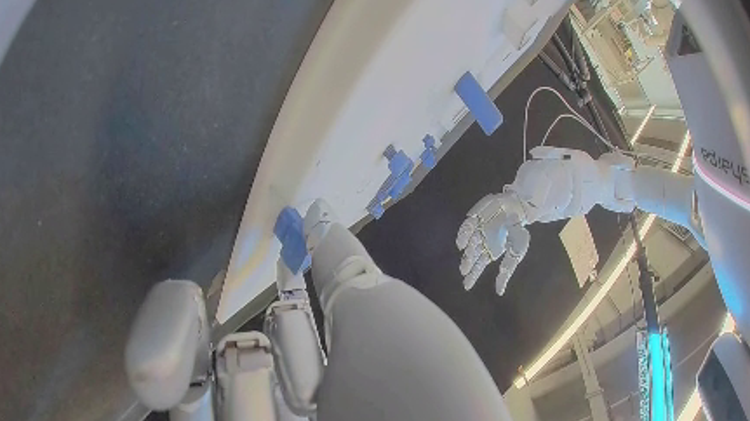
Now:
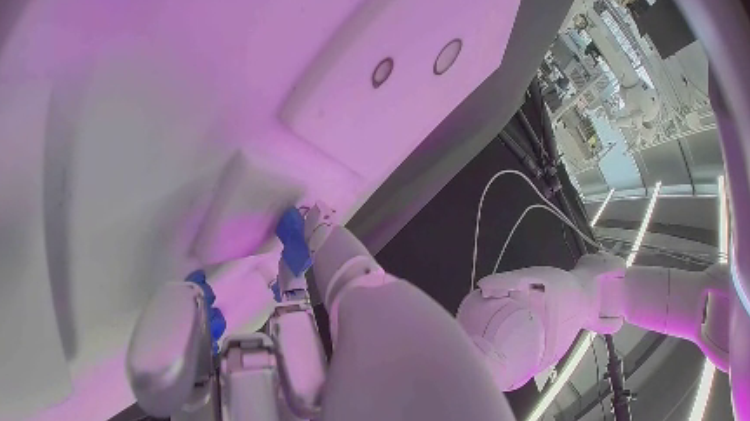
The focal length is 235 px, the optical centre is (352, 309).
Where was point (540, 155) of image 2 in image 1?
[572, 71]
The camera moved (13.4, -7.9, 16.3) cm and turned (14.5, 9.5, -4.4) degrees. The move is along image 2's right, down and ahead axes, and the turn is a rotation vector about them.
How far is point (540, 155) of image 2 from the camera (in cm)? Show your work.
In image 1: (572, 71)
Lens distortion: too large to triangulate
Depth ≈ 46.9 cm
